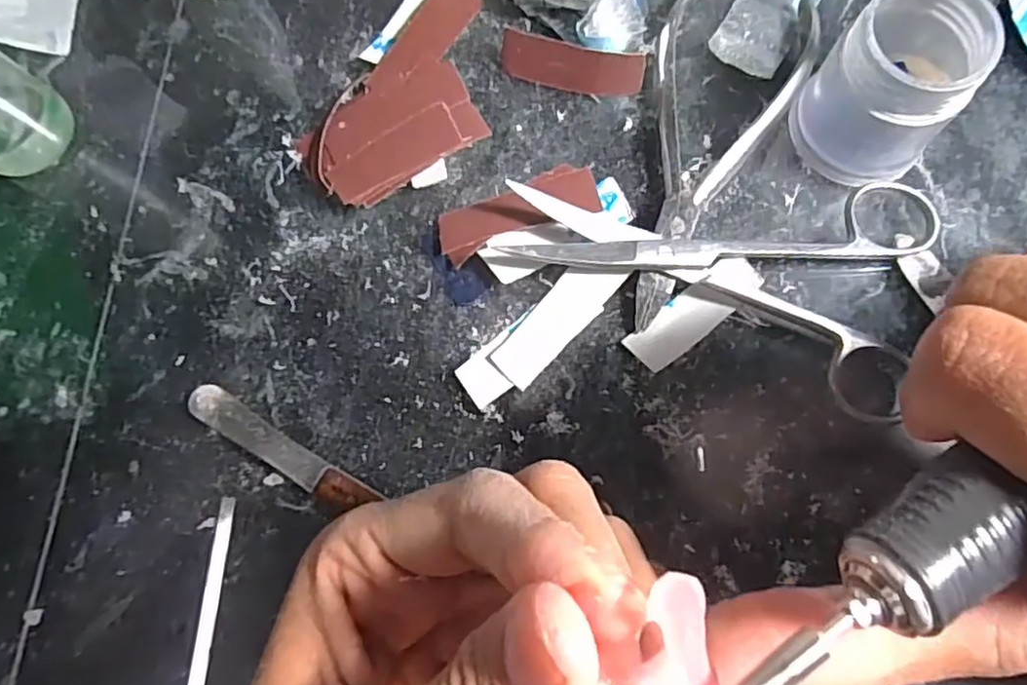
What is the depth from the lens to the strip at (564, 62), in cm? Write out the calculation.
Edges: (500, 52), (644, 80)
Real span parallel to the image plane ~ 5.0 cm
Apparent span = sqrt((644 - 500)**2 + (80 - 52)**2) = 147 px
Focal length ~ 640 px
Distance = focal length * real span / apparent span = 640 * 5.0 / 147 = 21.8 cm
